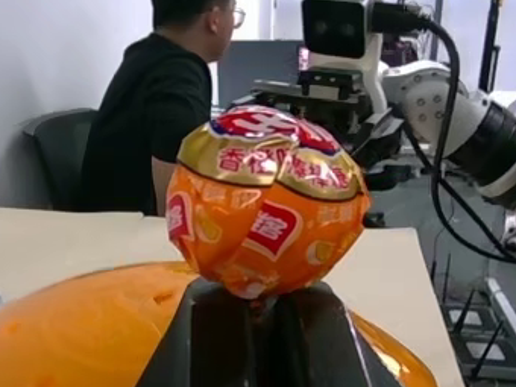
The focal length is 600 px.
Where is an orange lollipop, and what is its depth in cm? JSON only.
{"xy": [266, 193], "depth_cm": 7.5}
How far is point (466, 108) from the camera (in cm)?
41.1
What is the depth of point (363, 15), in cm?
34.4
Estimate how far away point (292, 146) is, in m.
0.080
